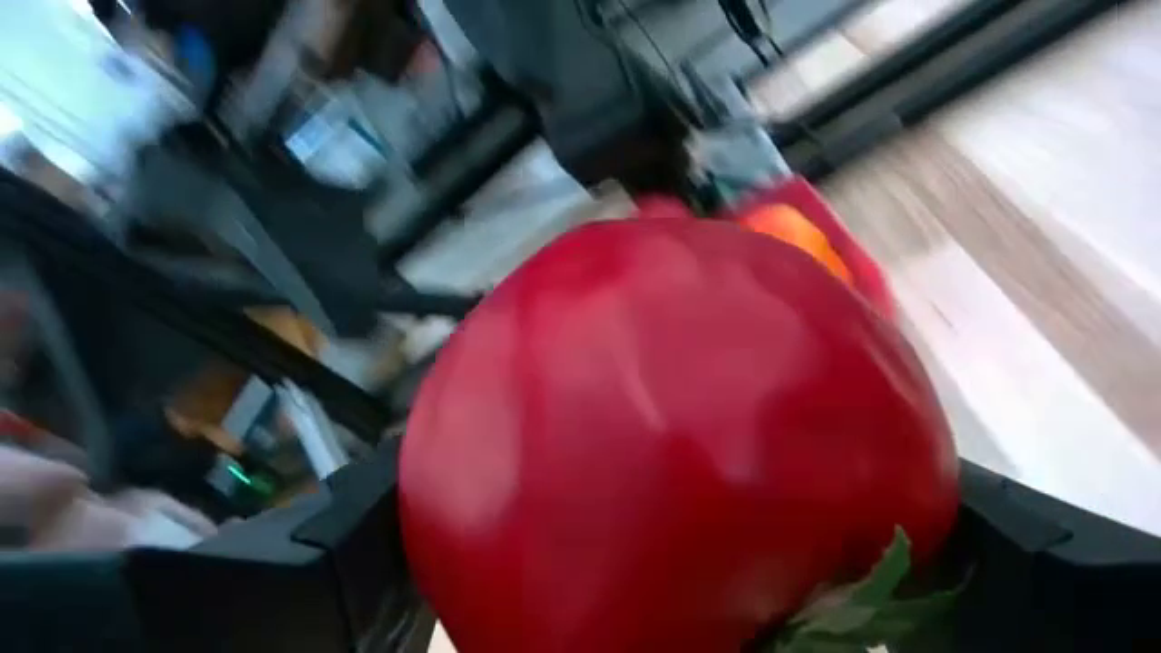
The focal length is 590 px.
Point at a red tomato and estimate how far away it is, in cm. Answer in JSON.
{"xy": [679, 450], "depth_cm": 5.7}
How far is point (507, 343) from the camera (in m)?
0.07
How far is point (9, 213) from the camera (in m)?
0.39
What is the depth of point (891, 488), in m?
0.06
